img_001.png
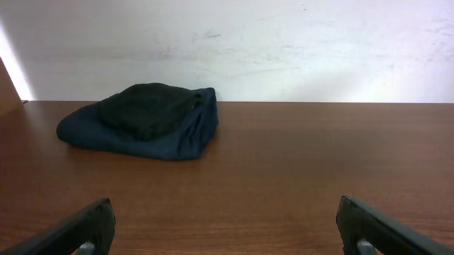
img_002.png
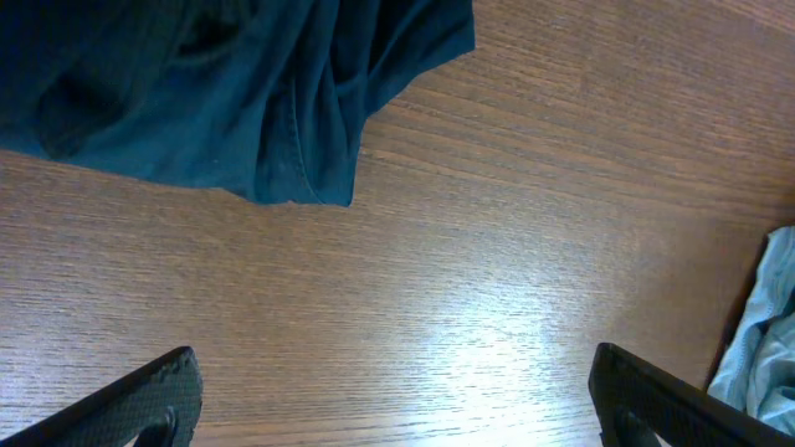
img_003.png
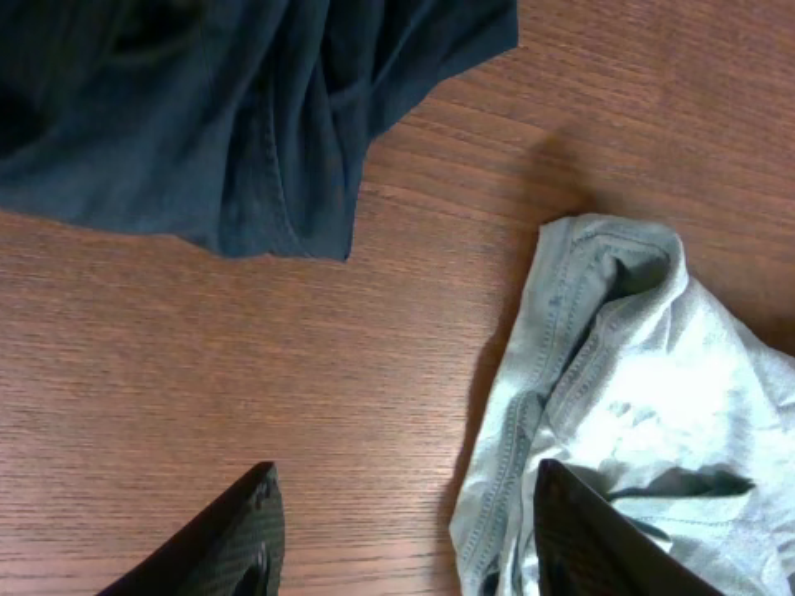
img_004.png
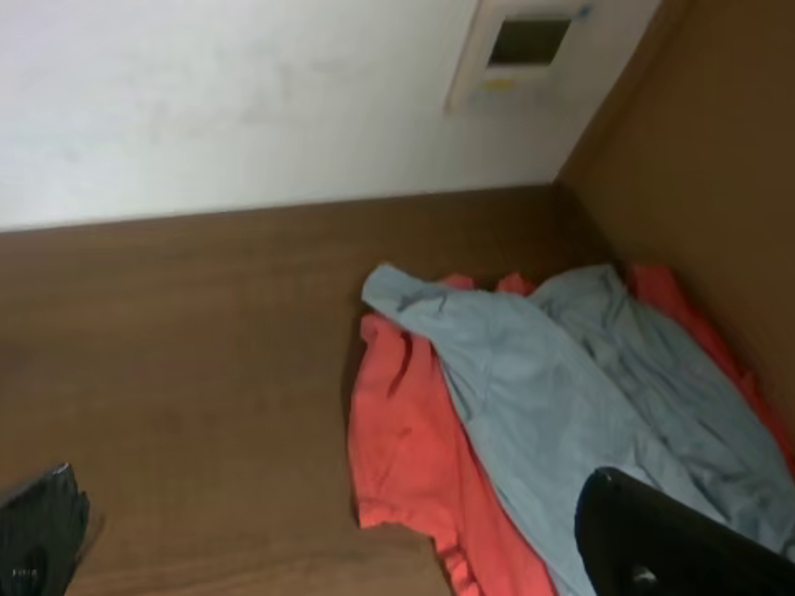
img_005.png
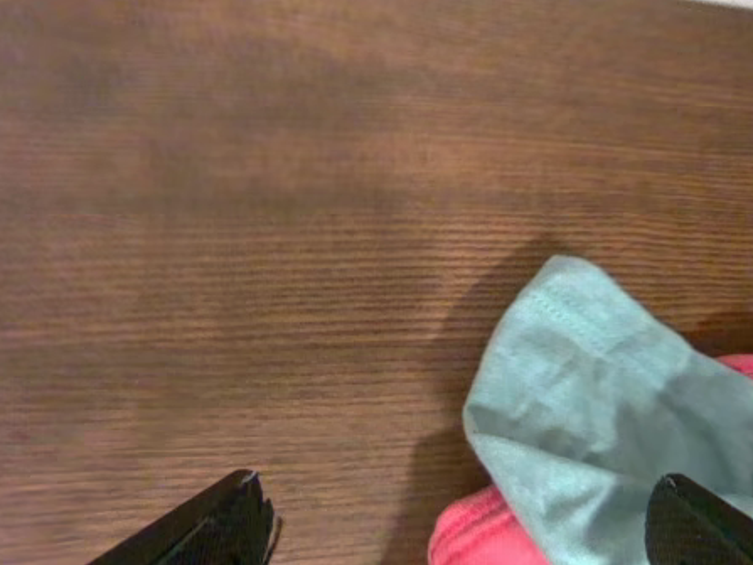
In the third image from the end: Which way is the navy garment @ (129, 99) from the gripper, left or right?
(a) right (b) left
b
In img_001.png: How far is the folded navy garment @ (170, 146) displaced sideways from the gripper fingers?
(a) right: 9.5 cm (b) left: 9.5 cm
b
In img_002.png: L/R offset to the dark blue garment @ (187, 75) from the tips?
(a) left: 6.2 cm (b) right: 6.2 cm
a
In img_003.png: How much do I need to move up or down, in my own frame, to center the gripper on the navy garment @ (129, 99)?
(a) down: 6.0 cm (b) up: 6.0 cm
b
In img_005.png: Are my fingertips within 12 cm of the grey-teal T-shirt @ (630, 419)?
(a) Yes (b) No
a
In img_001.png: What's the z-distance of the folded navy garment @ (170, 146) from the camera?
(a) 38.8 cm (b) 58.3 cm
a
